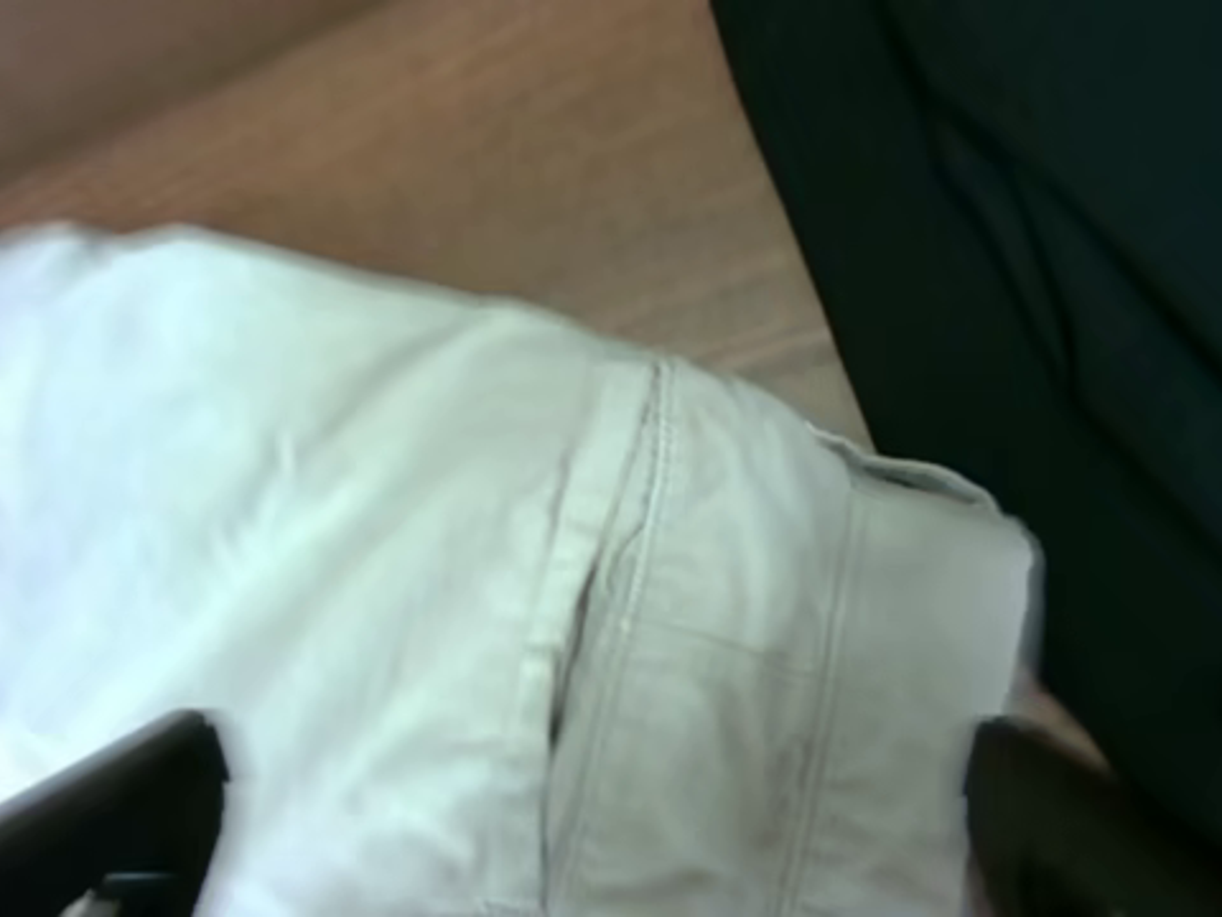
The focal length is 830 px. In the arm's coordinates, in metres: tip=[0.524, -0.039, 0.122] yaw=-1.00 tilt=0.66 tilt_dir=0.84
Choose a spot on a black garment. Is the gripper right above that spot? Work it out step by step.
Black garment: pixel (1095, 182)
Going straight down, the gripper lands at: (687, 689)
Gap right in the image: about 0.102 m
Gap up in the image: about 0.121 m
Image right, in the arm's axes = (cos(yaw), sin(yaw)) = (cos(-1.00), sin(-1.00)) = (0.540, -0.841)
Image up, in the arm's axes = (-sin(yaw), cos(yaw)) = (0.841, 0.540)
Move = gap right * image right + gap up * image up = 0.102 * (0.540, -0.841) + 0.121 * (0.841, 0.540) = (0.157, -0.020) m
Target = tip + move = (0.524, -0.039) + (0.157, -0.020) = (0.681, -0.059) m
Length of the move = sqrt(0.157^2 + (-0.020)^2) = 0.158 m
Lined up (within 0.02 m)? 0.158 >= 0.02, so no
